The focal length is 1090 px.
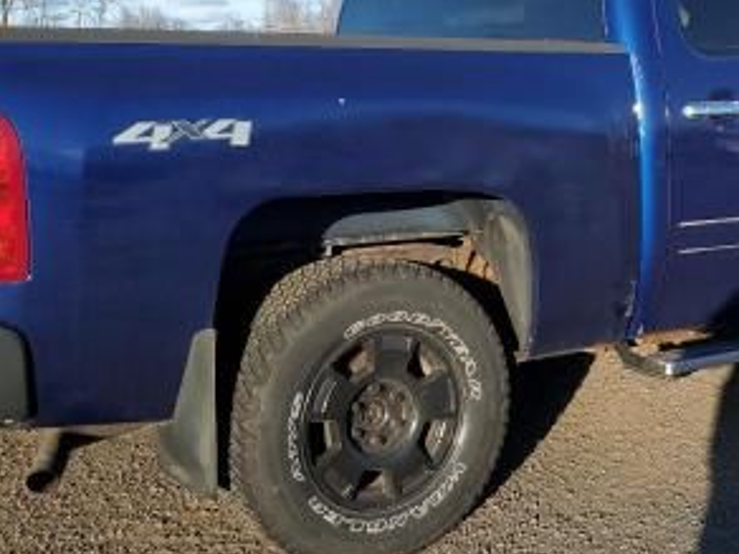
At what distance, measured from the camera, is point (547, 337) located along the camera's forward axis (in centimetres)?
342

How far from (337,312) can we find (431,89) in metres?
0.69

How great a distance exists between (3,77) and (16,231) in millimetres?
358

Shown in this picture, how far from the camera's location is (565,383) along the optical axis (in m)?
4.99

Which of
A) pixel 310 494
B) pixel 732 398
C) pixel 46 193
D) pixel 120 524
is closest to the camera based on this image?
pixel 46 193

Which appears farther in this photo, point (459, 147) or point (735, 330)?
point (735, 330)

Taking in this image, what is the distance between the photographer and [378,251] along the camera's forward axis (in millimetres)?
3400

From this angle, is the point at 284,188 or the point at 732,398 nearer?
the point at 284,188

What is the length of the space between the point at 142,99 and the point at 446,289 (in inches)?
42.6

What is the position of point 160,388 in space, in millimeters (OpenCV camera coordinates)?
(-545, 293, 2979)

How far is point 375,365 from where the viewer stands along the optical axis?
3256 mm

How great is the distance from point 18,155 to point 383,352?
1185 millimetres

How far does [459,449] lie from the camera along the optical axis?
3.39 metres

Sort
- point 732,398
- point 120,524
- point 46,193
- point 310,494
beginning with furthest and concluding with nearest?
1. point 732,398
2. point 120,524
3. point 310,494
4. point 46,193

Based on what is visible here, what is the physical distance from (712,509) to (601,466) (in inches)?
20.6

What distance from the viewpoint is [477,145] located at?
3121mm

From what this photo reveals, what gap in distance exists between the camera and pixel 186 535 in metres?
3.66

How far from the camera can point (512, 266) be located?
3.37 meters

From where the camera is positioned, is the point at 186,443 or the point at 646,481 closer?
the point at 186,443

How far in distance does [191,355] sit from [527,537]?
50.0 inches

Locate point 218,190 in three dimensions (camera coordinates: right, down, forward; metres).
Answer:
(-0.38, -0.22, 2.82)

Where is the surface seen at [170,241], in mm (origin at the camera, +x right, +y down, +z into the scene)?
(-492, -91, 2810)

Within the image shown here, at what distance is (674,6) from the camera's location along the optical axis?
11.5ft
